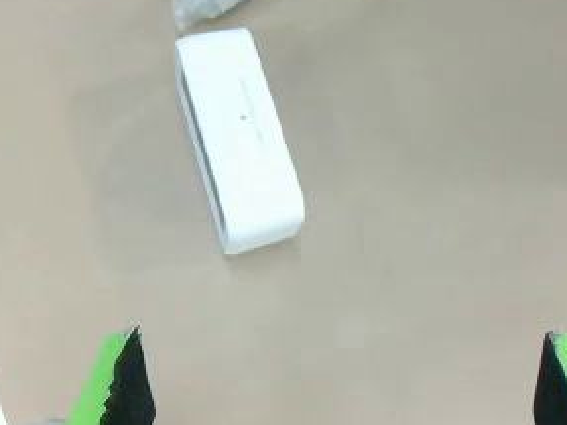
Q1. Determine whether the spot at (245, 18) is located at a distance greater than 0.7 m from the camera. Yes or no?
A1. No.

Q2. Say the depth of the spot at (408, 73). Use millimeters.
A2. 519 mm.

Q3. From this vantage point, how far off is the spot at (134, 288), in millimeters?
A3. 460 mm.

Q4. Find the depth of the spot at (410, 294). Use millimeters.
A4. 476 mm.

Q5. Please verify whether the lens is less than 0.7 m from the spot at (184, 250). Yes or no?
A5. Yes.

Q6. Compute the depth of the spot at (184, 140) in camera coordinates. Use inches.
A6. 19.3 in.

